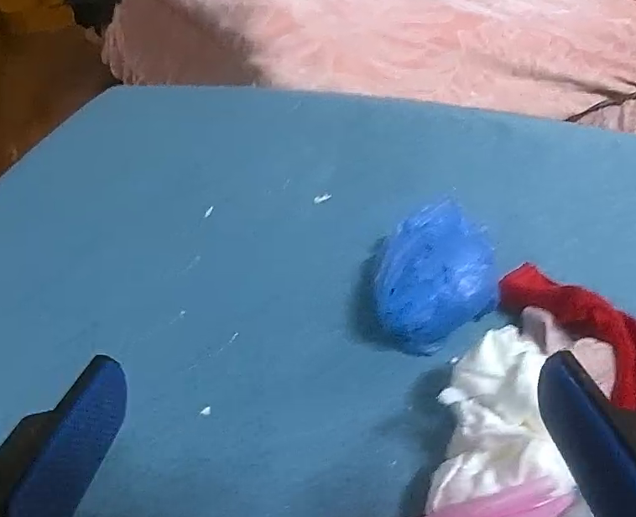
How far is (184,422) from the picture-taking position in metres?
0.212

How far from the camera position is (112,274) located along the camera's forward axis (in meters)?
0.280

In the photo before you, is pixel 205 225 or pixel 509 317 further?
pixel 205 225

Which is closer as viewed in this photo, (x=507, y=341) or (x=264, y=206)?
(x=507, y=341)

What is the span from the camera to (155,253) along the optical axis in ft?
0.968

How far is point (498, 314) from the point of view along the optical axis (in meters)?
0.263

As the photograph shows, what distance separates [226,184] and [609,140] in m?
0.359

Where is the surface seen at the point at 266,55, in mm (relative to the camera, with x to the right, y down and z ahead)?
(-63, -240, 577)

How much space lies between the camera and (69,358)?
0.233m

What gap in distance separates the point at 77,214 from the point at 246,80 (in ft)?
1.231

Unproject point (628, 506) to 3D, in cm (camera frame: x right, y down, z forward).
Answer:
(4.9, 4.2, 6.5)

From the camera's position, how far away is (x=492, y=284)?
9.40 inches

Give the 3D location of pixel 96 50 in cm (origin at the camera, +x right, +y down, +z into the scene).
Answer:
(-105.1, -94.8, 210.9)

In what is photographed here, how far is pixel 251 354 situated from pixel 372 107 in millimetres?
287

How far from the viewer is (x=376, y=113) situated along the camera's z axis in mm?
443

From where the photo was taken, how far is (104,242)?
30.0cm

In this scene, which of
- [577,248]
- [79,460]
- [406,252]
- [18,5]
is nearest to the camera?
[79,460]

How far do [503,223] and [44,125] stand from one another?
5.410ft

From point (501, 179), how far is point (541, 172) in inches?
1.58

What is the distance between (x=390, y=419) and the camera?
21.7 centimetres

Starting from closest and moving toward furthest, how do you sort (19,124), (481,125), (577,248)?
1. (577,248)
2. (481,125)
3. (19,124)

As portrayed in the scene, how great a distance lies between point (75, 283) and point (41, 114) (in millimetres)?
1649

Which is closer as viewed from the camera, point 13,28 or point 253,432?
point 253,432
